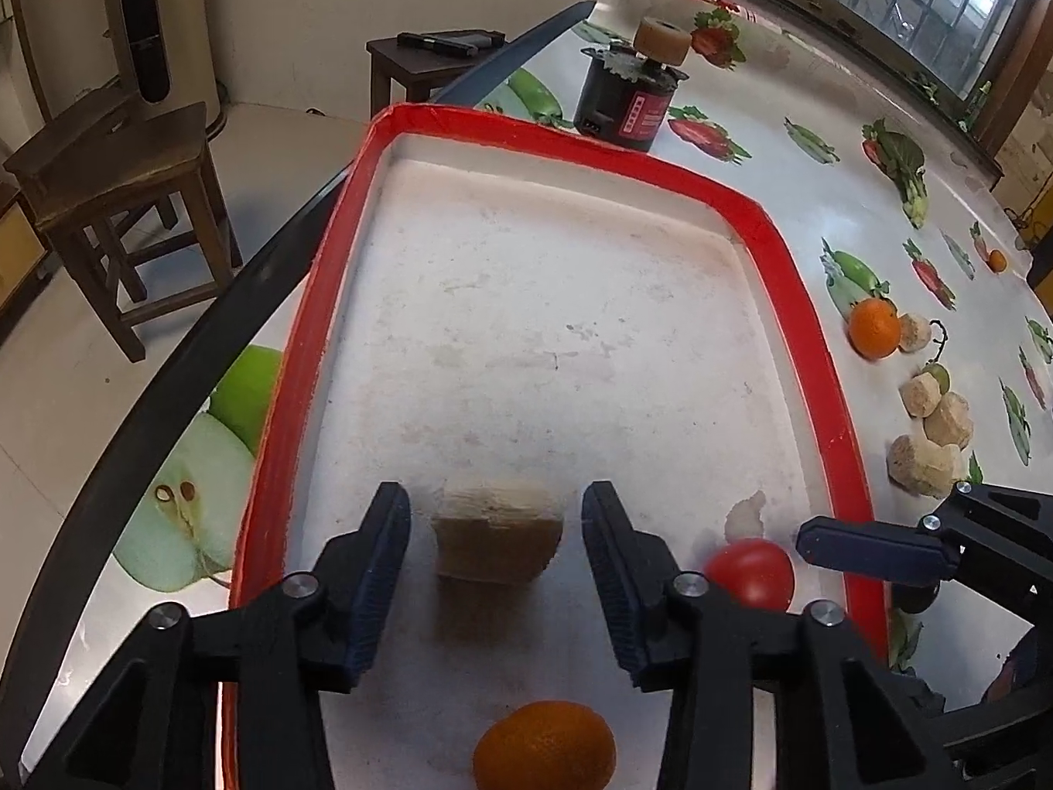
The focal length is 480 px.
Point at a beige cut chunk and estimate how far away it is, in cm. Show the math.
Location: (499, 533)
Opposite edges: (435, 532), (561, 532)
Size in the image = 561 - 435 = 126 px
Actual size ≈ 3.1 cm
Distance from the camera = focal length · actual size / size in the image = 480 · 3.1 / 126 = 11.8 cm
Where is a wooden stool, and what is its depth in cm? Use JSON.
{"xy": [129, 169], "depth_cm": 62.1}
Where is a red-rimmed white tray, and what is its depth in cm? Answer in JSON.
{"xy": [558, 309], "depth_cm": 18.5}
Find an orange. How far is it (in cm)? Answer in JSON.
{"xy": [873, 320], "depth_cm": 20.9}
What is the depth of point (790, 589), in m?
0.119
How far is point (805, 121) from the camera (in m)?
0.429
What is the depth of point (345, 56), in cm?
133.4
